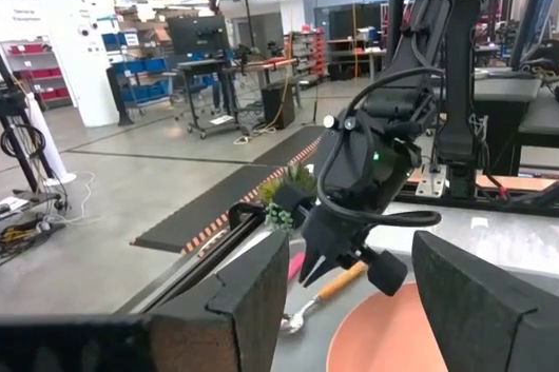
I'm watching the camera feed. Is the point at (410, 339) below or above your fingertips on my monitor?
below
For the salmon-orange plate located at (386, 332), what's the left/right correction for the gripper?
right by 7.5 centimetres
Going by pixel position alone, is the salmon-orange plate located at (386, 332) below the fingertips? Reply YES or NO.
YES
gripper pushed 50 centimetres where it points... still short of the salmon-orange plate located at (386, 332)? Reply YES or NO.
NO
